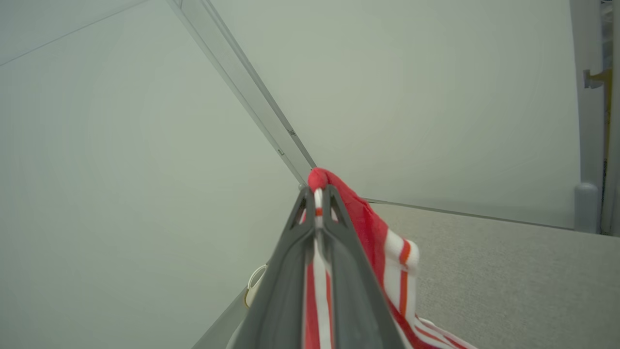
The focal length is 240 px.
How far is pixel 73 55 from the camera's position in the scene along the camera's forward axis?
1.685 feet

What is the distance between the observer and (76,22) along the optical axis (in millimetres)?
508

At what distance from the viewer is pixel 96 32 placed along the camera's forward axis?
52.8 cm

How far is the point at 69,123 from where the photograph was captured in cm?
52.5

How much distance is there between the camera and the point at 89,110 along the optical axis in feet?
1.765

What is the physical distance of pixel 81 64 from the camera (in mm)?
523

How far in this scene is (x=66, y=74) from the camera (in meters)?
0.514

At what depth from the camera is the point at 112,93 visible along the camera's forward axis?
21.93 inches

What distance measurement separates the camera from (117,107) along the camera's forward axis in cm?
56.4
